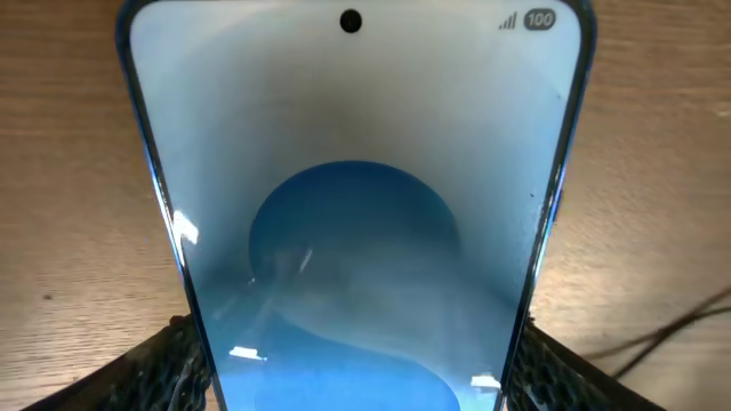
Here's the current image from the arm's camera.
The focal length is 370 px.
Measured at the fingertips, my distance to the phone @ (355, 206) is 4 centimeters.
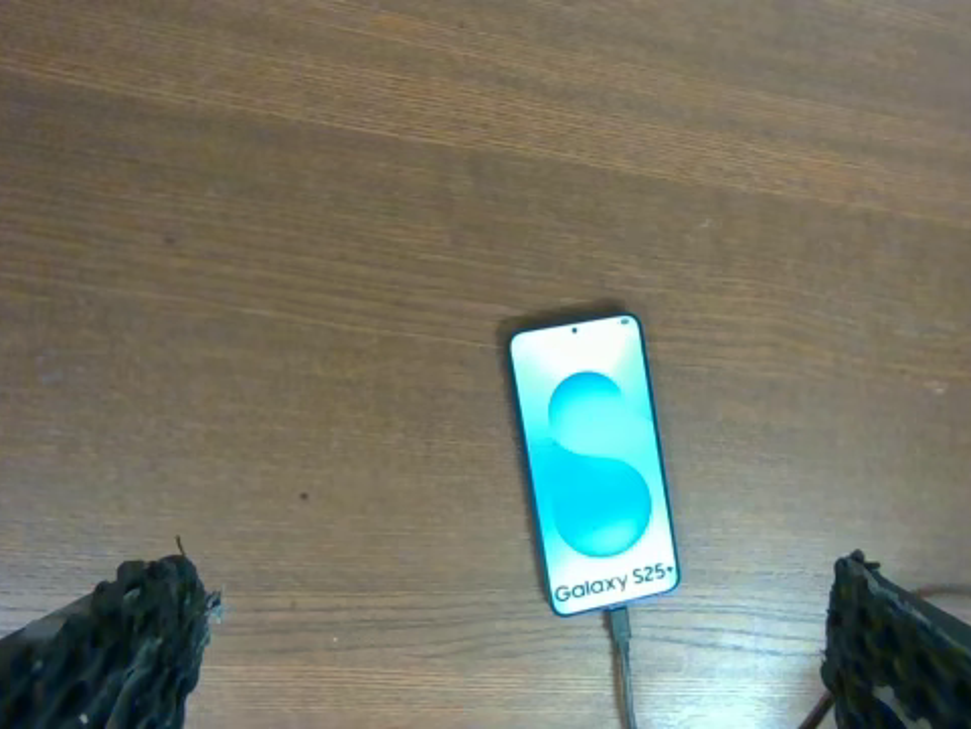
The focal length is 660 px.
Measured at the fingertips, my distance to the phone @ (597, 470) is 27 centimeters.
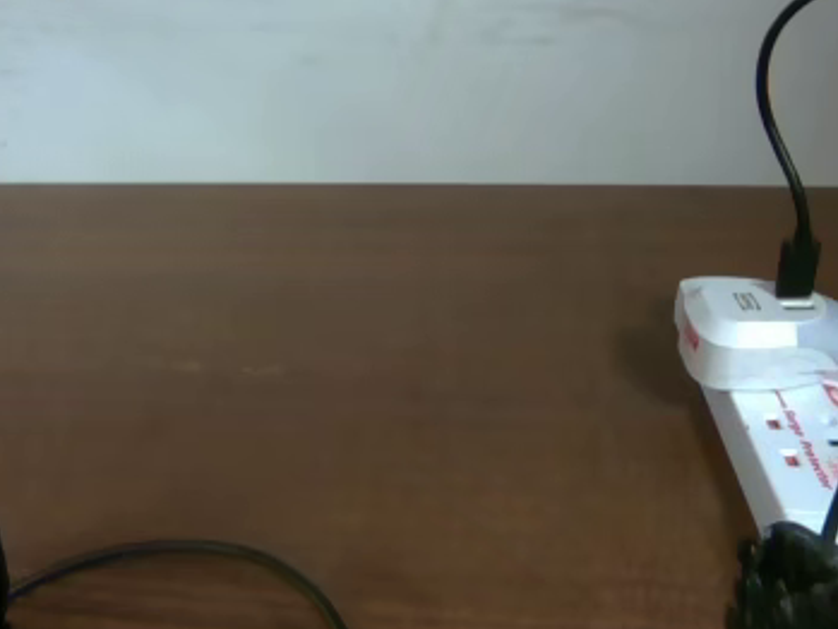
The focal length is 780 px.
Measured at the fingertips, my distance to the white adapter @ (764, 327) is 30 centimeters.
